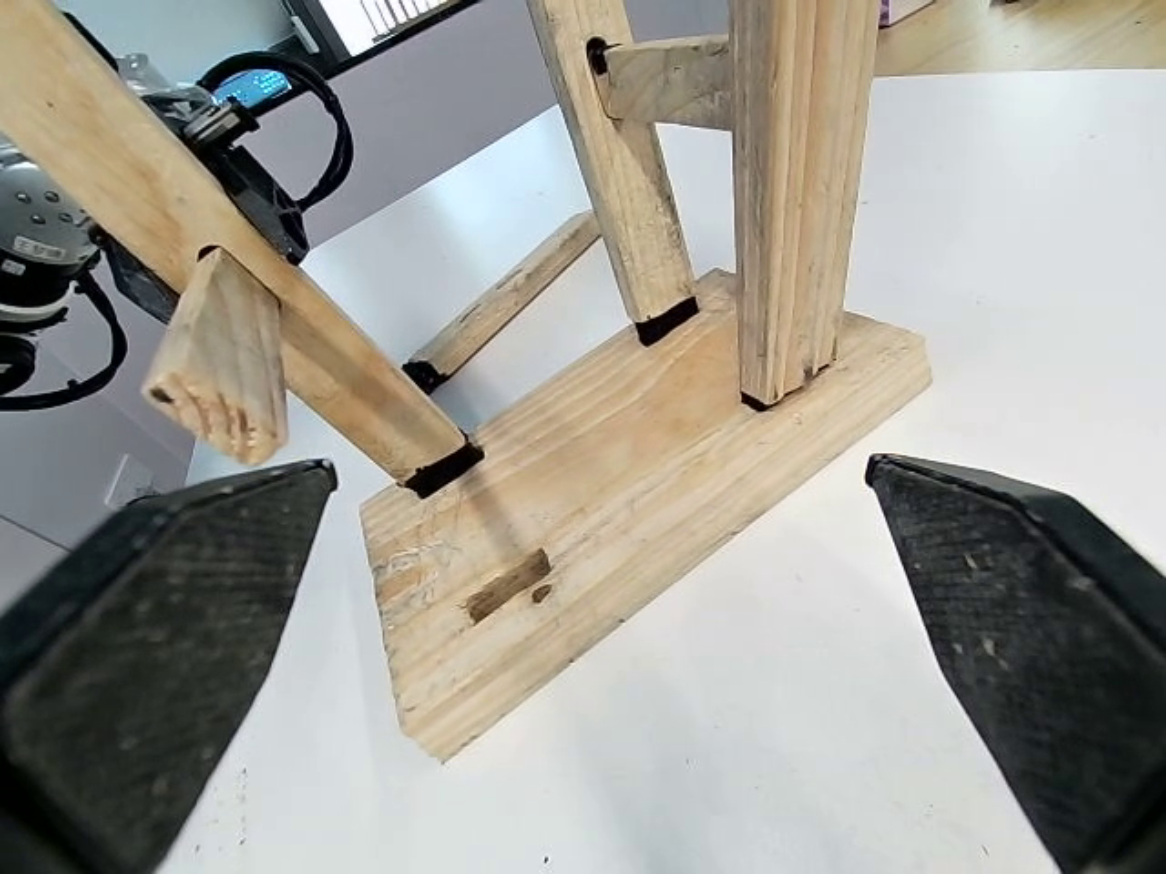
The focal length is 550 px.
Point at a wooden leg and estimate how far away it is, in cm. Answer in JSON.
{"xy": [622, 162], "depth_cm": 24.0}
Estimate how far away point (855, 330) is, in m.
0.23
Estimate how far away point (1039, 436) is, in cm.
18.8
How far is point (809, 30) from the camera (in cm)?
13.6
